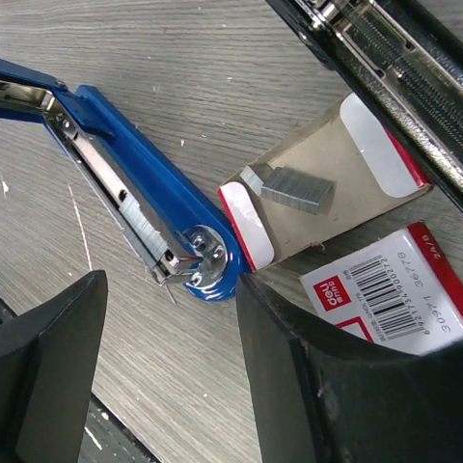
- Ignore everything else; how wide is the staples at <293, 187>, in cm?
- 1.5 centimetres
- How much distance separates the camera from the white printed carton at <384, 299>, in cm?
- 11.9 centimetres
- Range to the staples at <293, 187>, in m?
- 0.137 metres
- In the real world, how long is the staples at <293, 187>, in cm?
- 2.4 centimetres
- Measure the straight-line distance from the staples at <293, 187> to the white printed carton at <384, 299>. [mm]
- 48 millimetres
